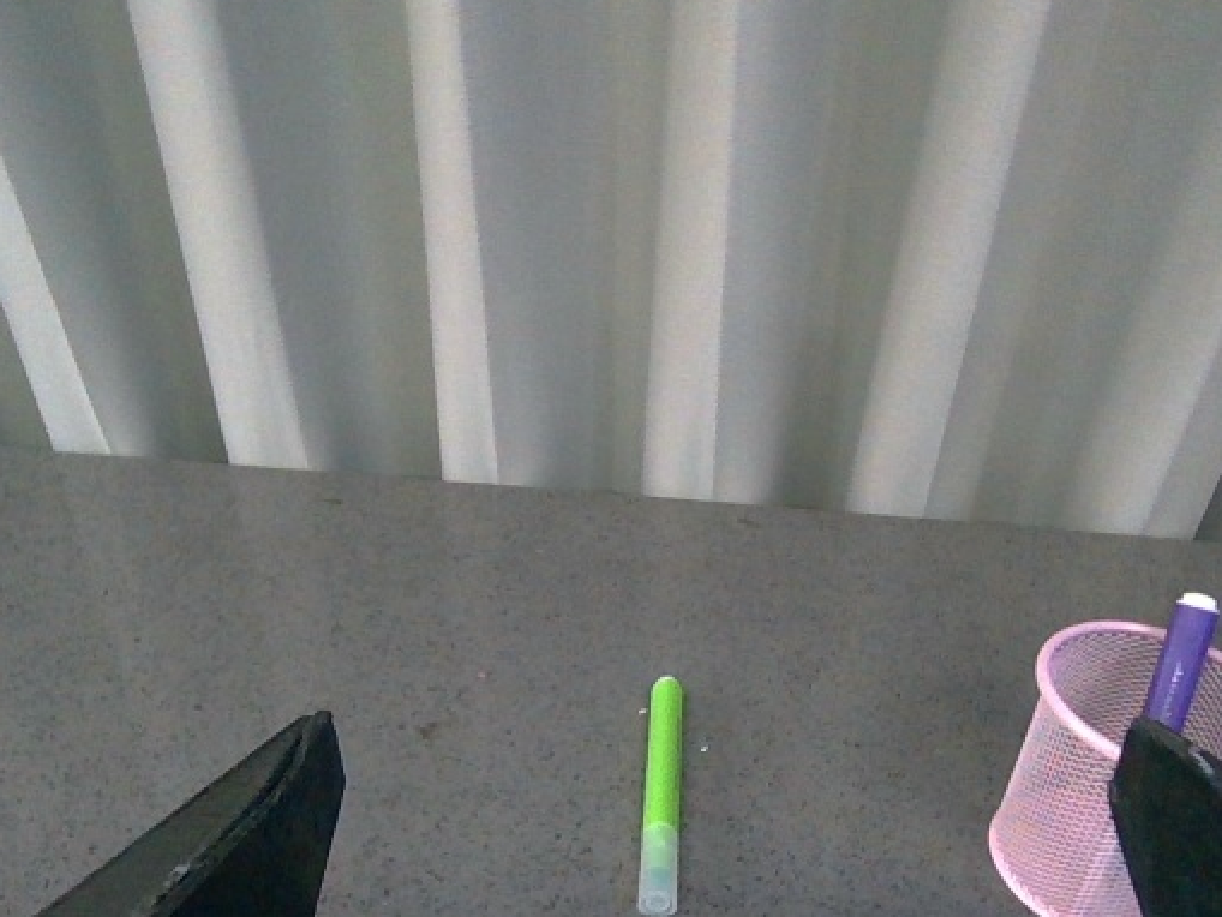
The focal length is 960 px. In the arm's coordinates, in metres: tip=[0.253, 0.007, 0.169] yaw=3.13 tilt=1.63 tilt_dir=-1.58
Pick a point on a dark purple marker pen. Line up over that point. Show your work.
Dark purple marker pen: pixel (1189, 637)
Spot straight below the gripper: below the image
Gap right in the image ≈ 0.213 m
Gap up in the image ≈ 0.234 m
Image right, in the arm's axes = (cos(yaw), sin(yaw)) = (cos(3.13), sin(3.13)) = (-1.000, 0.012)
Image up, in the arm's axes = (-sin(yaw), cos(yaw)) = (-0.012, -1.000)
Move = gap right × image right + gap up × image up = 0.213 × (-1.000, 0.012) + 0.234 × (-0.012, -1.000) = (-0.216, -0.231) m
Goal = tip + move = (0.253, 0.007) + (-0.216, -0.231) = (0.037, -0.224) m
Distance to move = √((-0.216)² + (-0.231)²) = 0.316 m
Already lined up (within 0.02 m)? 0.316 ≥ 0.02, so no
